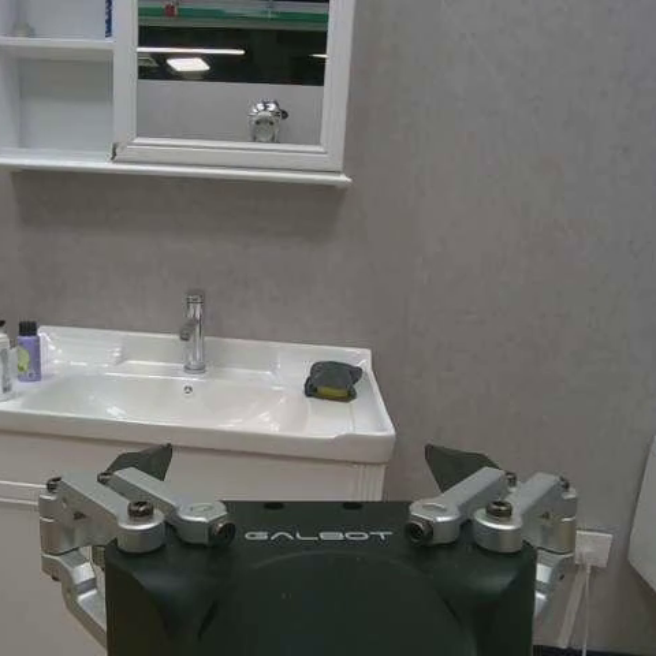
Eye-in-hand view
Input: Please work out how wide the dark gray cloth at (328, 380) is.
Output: about 9.0 cm
